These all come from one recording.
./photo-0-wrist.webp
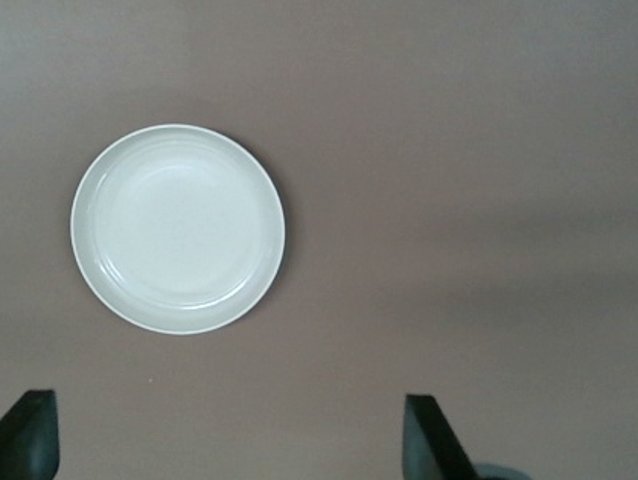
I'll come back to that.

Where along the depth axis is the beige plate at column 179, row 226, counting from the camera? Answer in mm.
554 millimeters
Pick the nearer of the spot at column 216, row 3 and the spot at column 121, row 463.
the spot at column 216, row 3
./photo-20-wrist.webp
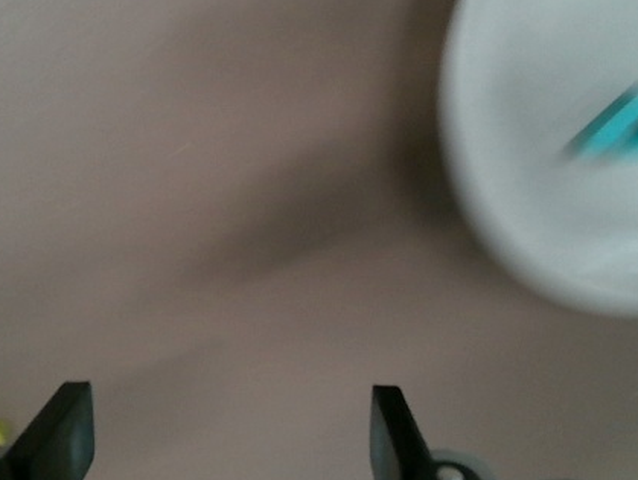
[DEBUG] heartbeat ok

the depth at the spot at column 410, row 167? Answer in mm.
243 millimeters
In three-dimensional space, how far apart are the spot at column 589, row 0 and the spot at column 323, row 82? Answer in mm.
103 millimeters
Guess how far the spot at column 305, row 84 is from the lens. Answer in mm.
224 millimeters
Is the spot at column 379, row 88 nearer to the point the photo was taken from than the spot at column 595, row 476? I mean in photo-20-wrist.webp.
yes
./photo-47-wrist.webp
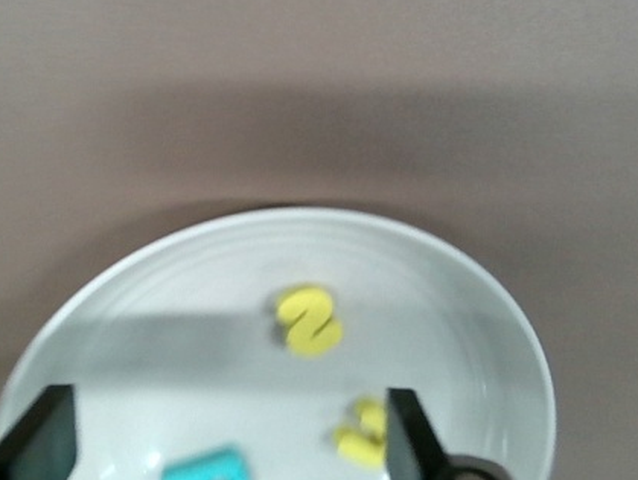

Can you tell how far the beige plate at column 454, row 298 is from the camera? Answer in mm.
220 millimeters
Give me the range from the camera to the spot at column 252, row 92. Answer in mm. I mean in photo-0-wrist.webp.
534 millimeters
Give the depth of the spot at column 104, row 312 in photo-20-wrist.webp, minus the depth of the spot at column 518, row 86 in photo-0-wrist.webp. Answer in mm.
-295 millimeters
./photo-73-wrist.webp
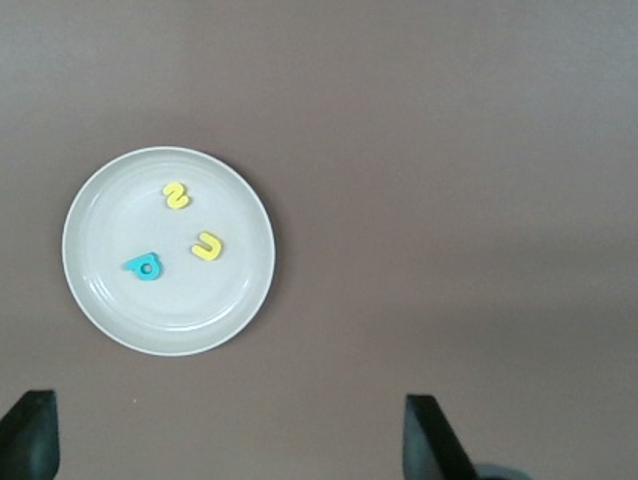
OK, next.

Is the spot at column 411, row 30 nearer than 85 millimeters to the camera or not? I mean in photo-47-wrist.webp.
no
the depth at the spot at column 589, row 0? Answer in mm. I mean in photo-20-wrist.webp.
220 millimeters
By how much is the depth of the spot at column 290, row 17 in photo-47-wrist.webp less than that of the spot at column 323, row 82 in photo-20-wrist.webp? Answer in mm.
36 millimeters
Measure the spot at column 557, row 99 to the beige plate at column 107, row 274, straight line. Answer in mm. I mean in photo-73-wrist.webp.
455 millimeters
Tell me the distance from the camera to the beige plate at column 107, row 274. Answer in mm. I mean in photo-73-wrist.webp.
559 millimeters
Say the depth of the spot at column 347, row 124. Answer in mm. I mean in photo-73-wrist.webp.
547 millimeters
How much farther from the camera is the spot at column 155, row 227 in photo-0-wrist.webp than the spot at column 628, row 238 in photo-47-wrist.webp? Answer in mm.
311 millimeters
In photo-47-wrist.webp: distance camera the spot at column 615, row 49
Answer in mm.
214 millimeters
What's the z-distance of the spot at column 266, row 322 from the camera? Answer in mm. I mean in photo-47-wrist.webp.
218 millimeters
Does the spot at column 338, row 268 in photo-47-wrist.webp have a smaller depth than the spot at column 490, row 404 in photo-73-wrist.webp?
yes
